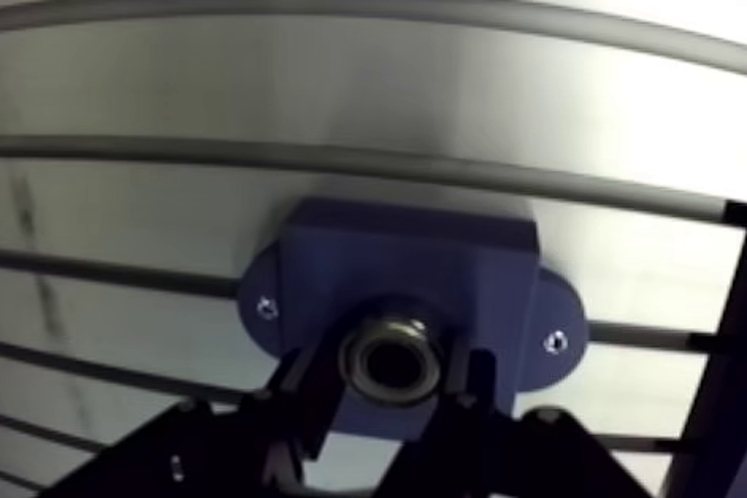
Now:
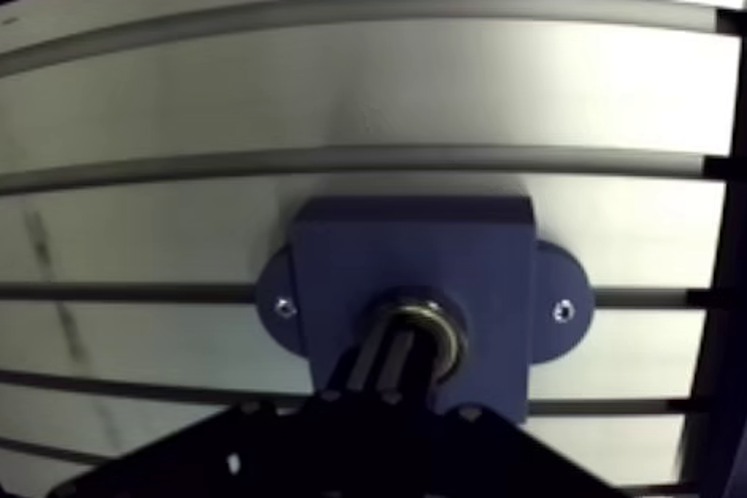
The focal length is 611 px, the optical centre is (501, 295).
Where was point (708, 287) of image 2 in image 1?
[713, 333]
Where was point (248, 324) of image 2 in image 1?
[227, 320]
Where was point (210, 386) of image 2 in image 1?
[185, 378]
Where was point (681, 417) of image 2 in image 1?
[668, 457]
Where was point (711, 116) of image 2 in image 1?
[741, 162]
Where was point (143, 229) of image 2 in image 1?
[134, 210]
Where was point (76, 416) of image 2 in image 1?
[47, 392]
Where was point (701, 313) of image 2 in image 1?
[703, 357]
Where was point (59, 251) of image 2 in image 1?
[43, 222]
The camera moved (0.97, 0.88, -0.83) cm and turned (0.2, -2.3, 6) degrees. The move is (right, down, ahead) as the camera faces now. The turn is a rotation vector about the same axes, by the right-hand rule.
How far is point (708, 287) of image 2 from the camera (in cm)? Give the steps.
Match in image 1: (713, 333)
Lens distortion: too large to triangulate
Depth by eye ~ 21.6 cm
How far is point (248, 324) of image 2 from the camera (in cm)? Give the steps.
Match in image 1: (227, 320)
Lens distortion: too large to triangulate
Depth by eye ~ 22.0 cm
